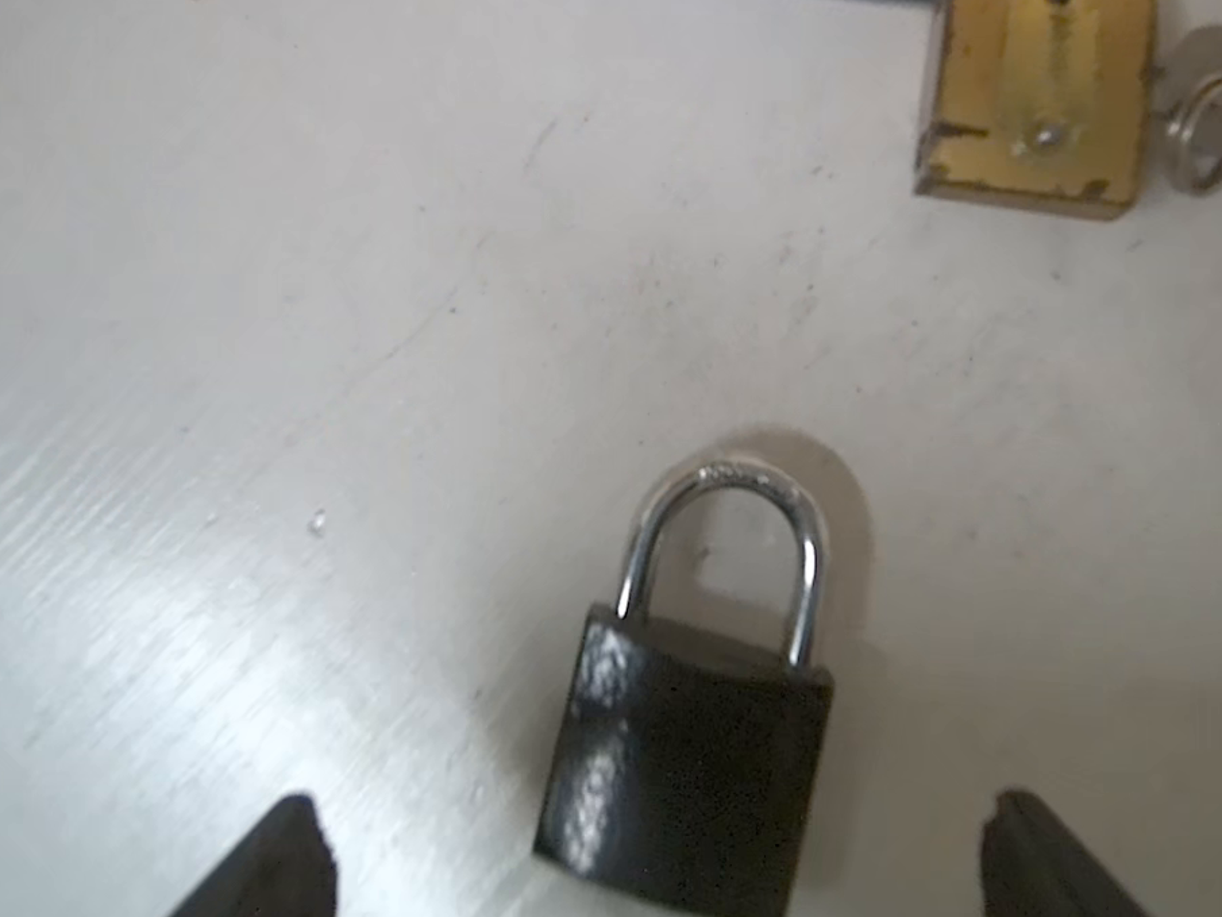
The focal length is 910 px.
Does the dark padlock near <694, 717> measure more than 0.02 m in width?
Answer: yes
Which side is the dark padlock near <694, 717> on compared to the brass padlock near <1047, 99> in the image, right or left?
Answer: left
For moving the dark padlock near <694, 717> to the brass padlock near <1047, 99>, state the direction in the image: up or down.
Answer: up
